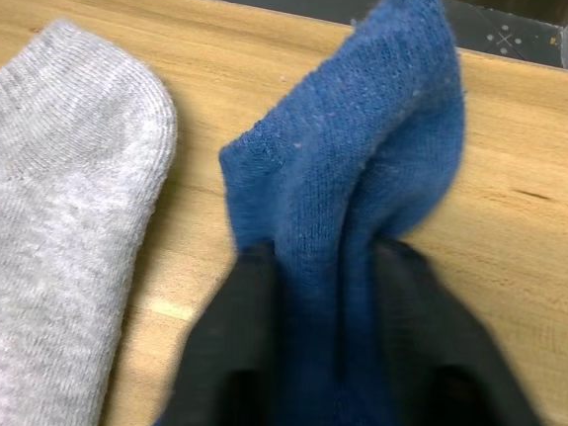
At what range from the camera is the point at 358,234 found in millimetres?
94

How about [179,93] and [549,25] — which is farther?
[549,25]

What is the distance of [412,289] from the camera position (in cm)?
7.4

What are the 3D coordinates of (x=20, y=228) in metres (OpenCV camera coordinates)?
(-0.074, 0.004, 0.108)

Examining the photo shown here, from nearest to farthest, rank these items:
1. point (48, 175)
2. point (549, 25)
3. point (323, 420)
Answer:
point (323, 420)
point (48, 175)
point (549, 25)

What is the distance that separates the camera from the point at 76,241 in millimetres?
105

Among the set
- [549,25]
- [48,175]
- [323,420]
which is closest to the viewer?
[323,420]

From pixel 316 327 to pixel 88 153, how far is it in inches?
3.31

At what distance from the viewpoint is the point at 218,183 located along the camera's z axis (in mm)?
117

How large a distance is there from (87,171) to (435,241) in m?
0.102

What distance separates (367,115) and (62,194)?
3.44 inches

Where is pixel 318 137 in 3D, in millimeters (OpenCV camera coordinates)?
(8, -17, 88)

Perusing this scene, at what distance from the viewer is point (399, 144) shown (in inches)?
3.75

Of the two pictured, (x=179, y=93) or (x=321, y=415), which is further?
(x=179, y=93)

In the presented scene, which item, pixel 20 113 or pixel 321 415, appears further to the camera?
pixel 20 113

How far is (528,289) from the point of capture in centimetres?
10.5

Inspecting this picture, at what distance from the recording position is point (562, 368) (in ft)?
0.325

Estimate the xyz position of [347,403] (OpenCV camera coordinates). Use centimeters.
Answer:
(1.5, 4.4, 9.0)

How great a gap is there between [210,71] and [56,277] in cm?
7.8

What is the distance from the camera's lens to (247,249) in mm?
87

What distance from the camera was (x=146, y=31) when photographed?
0.132m

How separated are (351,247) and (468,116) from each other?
0.201 feet

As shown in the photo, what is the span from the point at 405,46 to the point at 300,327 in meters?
0.067
